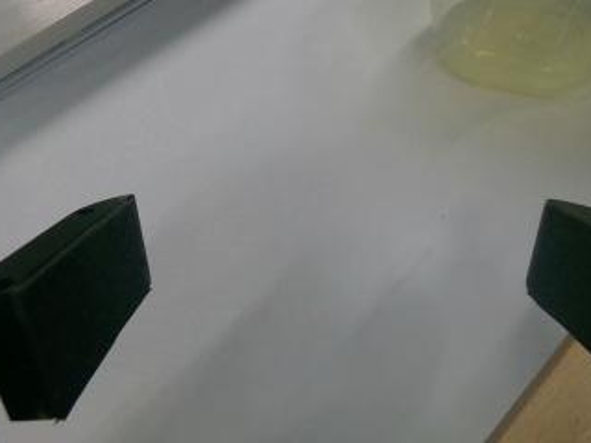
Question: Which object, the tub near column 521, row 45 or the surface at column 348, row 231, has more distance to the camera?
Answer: the tub near column 521, row 45

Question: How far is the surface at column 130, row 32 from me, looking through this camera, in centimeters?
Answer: 21.3cm

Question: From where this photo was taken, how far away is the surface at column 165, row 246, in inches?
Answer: 5.8in

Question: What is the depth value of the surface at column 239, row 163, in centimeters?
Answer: 16.1cm

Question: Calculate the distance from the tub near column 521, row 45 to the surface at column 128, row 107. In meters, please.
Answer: 0.178m

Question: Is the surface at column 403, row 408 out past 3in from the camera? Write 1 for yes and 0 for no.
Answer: 1

